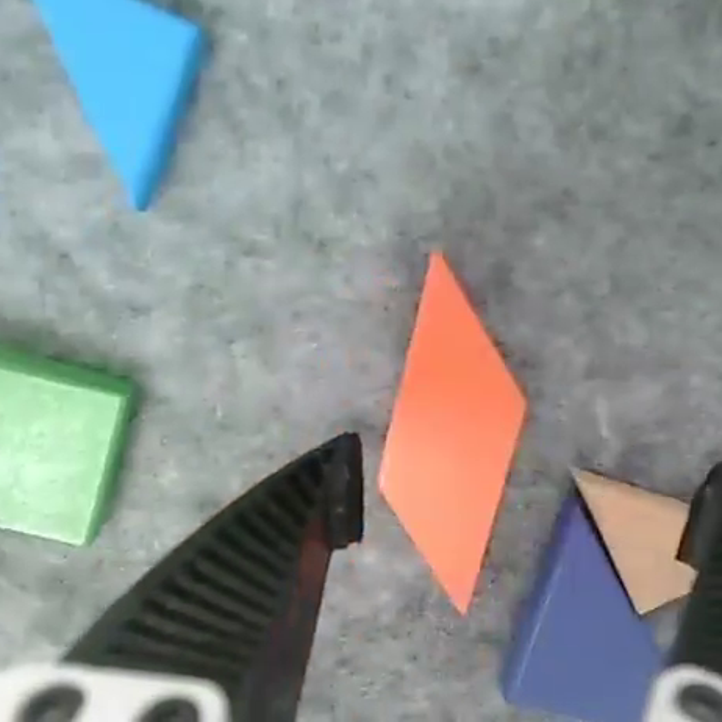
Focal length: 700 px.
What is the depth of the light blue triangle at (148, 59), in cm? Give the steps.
Physical size ≈ 2.6 cm
Opposite edges: (77, 93), (203, 34)
Size in the image = √((203 - 77)² + (93 - 34)²) = 139 px
Distance = focal length · physical size / size in the image = 700 · 2.6 / 139 = 13.1 cm
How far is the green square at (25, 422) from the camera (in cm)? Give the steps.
Physical size ≈ 3.7 cm
Opposite edges: (1, 529), (41, 357)
Size in the image = √((41 - 1)² + (529 - 357)²) = 177 px
Distance = focal length · physical size / size in the image = 700 · 3.7 / 177 = 14.6 cm
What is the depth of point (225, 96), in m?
0.138
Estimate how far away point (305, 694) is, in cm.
16.4
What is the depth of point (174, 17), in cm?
12.8
